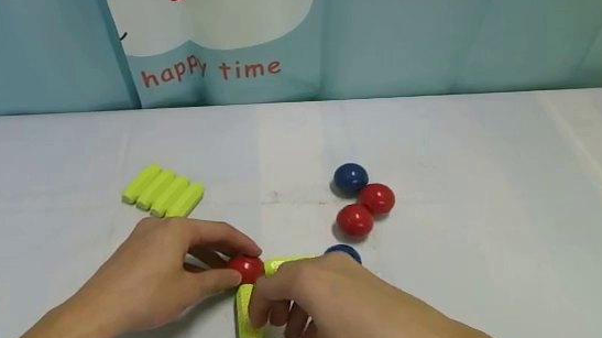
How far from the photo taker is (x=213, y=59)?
1.949 feet

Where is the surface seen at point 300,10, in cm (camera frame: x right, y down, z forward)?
(0.0, -19.3, 55.8)

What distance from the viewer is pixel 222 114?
0.63 metres

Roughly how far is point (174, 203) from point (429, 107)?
34.7 cm

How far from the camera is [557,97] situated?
0.70m

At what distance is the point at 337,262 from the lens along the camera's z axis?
35.1 centimetres

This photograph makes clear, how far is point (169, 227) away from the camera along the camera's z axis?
1.287 feet

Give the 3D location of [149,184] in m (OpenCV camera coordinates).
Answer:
(-0.156, 0.018, 0.530)

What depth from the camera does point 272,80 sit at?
635 millimetres

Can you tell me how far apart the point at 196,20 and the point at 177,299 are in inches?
13.13

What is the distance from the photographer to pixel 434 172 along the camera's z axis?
1.905 ft

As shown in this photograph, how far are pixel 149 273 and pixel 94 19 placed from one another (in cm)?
31.0

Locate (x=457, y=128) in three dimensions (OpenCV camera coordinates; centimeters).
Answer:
(18.4, -5.5, 63.9)

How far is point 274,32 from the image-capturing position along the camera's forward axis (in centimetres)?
57.6

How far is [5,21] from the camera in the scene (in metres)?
0.50
